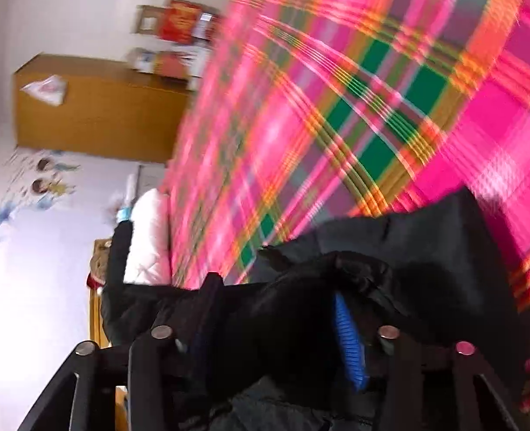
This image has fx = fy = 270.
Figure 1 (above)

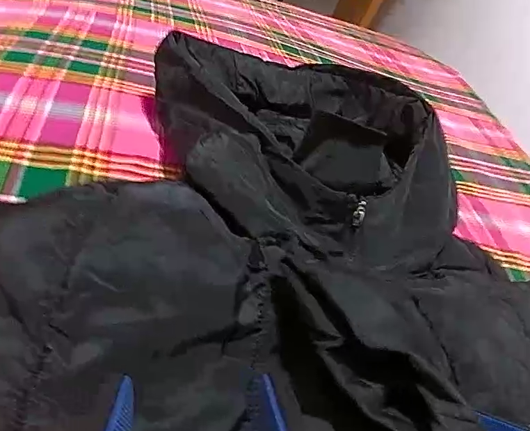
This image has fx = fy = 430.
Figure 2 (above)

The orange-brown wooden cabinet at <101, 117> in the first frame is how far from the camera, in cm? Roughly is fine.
194 centimetres
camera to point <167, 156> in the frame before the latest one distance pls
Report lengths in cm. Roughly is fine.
248 centimetres
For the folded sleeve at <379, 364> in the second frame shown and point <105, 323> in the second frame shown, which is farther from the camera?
The folded sleeve at <379, 364> in the second frame shown
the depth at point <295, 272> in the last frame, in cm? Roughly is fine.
21 centimetres
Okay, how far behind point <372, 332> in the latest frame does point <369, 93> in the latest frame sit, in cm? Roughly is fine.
24 centimetres
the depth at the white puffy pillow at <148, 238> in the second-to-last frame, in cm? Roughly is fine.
109 centimetres
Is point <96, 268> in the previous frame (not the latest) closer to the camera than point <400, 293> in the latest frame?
No
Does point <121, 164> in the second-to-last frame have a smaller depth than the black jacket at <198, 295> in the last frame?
No
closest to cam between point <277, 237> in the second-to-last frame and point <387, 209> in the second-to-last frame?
Point <387, 209> in the second-to-last frame
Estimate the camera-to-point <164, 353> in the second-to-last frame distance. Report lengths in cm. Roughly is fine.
7 centimetres
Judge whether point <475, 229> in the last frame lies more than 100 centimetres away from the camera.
No
